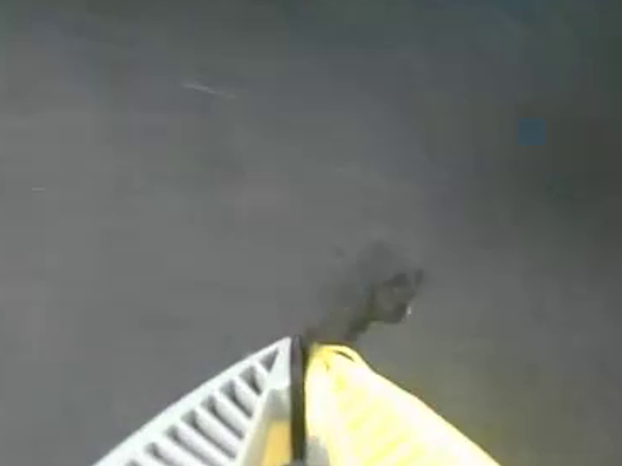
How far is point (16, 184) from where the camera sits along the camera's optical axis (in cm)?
22.5

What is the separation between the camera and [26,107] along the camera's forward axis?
0.225 m

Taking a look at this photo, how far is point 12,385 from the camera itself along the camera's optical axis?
22.6 cm

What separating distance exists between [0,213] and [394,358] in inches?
4.74

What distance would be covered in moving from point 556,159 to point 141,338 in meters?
0.125

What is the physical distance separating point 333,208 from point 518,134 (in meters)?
0.054

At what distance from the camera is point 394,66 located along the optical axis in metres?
0.209

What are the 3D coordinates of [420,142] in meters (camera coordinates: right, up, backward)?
(0.030, 0.025, -0.209)

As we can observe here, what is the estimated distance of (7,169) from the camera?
226mm

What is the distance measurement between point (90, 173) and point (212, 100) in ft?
0.134

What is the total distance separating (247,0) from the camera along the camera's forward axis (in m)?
0.215

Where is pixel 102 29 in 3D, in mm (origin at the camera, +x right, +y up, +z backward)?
(-59, 58, -221)

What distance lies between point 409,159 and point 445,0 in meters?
0.044

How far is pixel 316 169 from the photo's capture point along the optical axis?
0.213 meters

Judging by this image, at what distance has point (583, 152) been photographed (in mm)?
202

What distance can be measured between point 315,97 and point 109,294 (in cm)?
8.1

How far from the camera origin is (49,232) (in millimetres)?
224

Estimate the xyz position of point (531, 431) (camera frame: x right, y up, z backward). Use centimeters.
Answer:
(6.0, -5.4, -20.5)
